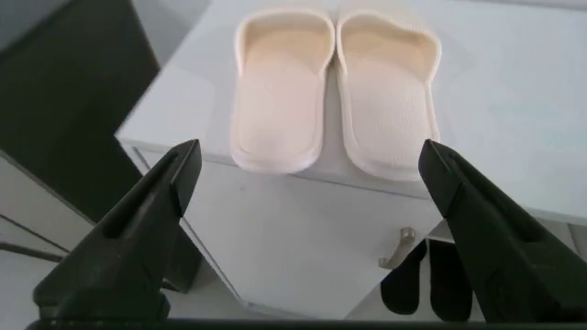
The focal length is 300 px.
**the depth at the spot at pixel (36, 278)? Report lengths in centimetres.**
94.2 centimetres.

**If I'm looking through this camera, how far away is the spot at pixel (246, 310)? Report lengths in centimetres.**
89.4 centimetres.

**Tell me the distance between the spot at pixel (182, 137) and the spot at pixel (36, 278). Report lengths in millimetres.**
1026 millimetres.

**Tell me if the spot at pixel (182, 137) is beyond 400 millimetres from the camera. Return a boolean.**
False

